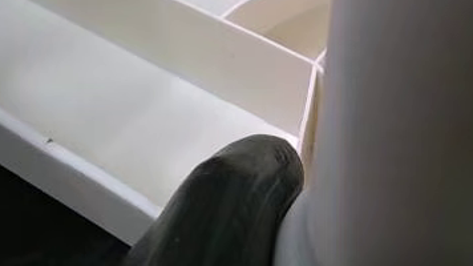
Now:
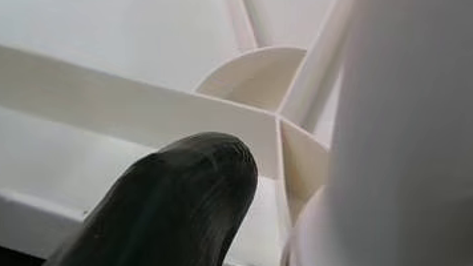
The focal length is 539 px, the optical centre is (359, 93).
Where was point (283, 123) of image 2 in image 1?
moved
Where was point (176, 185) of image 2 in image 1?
on the gripper
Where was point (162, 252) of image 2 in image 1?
on the gripper
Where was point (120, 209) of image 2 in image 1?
on the gripper
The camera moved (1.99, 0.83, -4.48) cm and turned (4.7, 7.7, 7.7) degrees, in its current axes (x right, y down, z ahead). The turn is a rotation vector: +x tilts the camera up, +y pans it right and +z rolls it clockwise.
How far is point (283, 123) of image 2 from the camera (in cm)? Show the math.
Match in image 1: it moved, so can't triangulate
Estimated depth ~ 14.4 cm
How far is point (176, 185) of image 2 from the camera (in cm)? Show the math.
Match in image 1: it moves with the camera, so can't triangulate
Estimated depth ~ 7.1 cm
